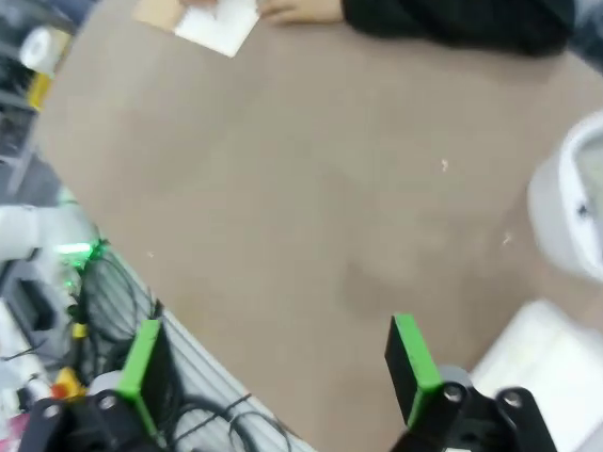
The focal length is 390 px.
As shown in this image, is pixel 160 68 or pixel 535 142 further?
pixel 160 68

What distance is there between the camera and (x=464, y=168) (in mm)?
402

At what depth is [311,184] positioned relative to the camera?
1.528 feet

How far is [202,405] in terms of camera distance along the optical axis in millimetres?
670

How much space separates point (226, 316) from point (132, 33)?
0.522 meters

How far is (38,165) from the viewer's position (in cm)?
203.9

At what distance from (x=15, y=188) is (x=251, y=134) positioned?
249.2cm

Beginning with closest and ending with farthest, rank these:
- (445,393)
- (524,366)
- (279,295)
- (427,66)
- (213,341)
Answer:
(445,393) → (524,366) → (427,66) → (279,295) → (213,341)

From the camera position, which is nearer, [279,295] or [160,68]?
[279,295]

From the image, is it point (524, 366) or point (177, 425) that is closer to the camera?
point (524, 366)

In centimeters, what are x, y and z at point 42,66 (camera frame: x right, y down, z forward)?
(-129.4, -79.9, 150.9)

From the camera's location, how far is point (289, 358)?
466mm

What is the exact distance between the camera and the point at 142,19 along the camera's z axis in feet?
1.937

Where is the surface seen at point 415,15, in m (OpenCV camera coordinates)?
(0.128, -0.241, 0.384)

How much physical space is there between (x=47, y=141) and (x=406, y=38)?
704 millimetres

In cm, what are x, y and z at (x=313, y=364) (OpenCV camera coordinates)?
(1.4, 16.9, 45.5)

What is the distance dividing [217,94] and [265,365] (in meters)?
0.376

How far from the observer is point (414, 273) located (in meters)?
0.418

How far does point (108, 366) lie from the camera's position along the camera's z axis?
2.371 feet

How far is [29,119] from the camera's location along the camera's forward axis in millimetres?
2136

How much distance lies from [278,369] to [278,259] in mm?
141

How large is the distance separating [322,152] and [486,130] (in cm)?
19.5

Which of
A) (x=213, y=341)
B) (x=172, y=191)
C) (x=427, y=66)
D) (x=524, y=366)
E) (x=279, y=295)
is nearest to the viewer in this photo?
(x=524, y=366)
